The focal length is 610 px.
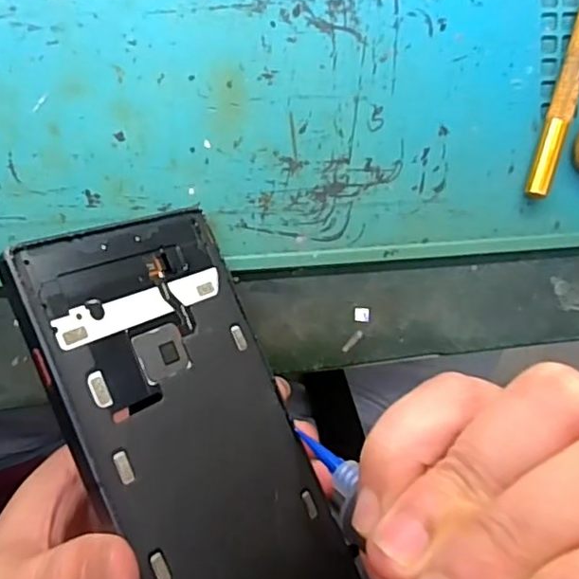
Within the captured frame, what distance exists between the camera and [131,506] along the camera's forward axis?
15.8 centimetres

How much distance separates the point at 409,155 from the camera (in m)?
0.233

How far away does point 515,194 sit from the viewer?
0.244 metres

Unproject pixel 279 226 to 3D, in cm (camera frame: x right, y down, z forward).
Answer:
(-0.6, -2.3, 22.4)

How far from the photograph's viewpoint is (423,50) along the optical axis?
230mm

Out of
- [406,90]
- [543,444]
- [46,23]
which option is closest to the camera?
[543,444]

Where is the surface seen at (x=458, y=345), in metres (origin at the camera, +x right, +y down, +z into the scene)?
(0.063, 0.022, 0.249)

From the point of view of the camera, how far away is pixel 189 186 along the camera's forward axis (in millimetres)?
215

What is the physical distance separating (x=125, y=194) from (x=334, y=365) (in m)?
0.100

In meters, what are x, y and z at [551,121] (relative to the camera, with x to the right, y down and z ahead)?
(0.093, -0.061, 0.239)

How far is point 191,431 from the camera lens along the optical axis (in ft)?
0.591

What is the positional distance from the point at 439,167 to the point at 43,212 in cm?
14.5

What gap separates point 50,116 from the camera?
201 millimetres

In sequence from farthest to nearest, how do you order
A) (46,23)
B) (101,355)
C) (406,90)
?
1. (406,90)
2. (46,23)
3. (101,355)

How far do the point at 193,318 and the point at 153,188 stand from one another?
0.170ft

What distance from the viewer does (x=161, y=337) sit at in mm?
183

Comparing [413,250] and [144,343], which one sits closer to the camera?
[144,343]

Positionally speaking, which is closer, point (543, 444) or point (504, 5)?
point (543, 444)

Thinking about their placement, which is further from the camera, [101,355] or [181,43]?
[181,43]

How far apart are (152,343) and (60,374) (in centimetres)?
3.2

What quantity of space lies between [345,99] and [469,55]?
0.160 feet

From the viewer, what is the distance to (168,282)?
192 mm

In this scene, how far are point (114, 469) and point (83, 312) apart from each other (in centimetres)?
4.4
